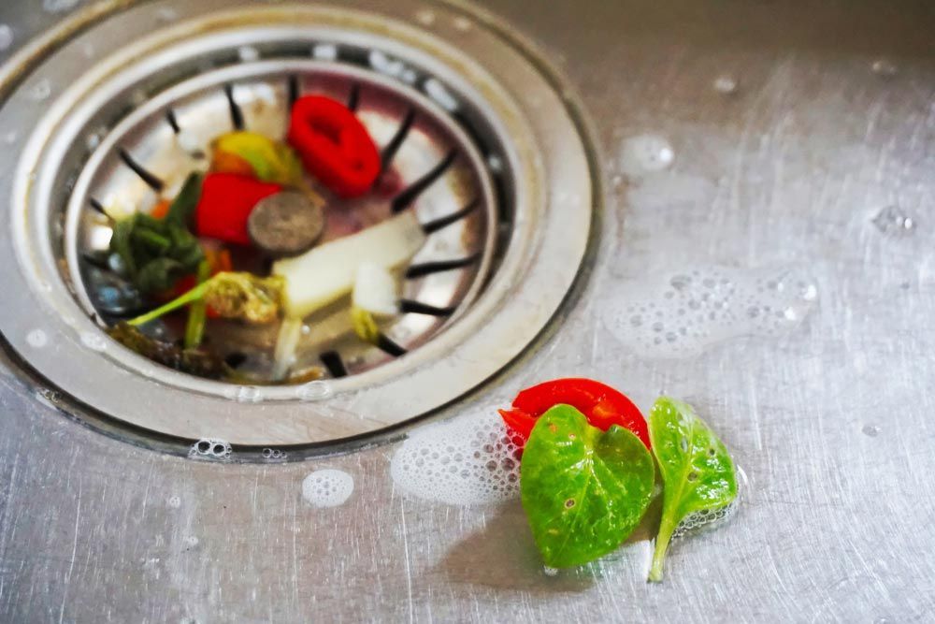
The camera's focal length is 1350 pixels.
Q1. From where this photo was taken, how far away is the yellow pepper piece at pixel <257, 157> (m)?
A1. roughly 0.269m

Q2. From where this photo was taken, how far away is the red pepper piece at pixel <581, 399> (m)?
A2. roughly 0.227m

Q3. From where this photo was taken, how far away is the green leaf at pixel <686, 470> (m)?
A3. roughly 0.218m

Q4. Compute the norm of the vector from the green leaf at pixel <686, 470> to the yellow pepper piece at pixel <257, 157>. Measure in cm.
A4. roughly 10.9cm

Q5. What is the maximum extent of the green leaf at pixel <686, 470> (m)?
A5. roughly 0.029m

